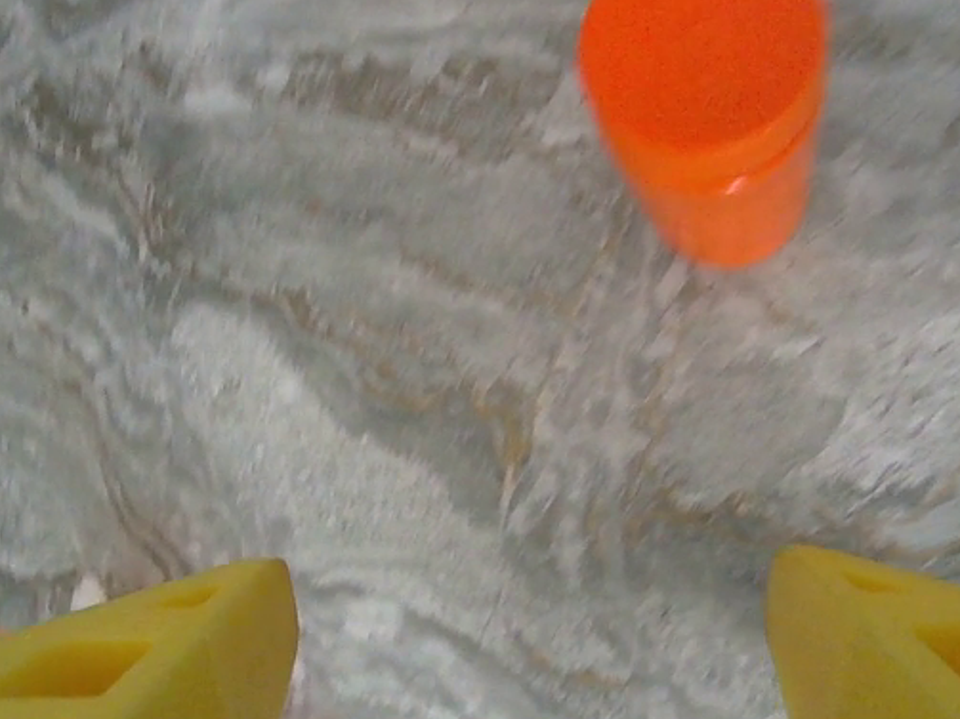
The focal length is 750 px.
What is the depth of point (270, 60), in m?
0.324
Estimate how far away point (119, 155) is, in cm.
34.3
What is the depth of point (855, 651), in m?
0.071
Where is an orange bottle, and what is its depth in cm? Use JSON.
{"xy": [703, 39], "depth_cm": 15.1}
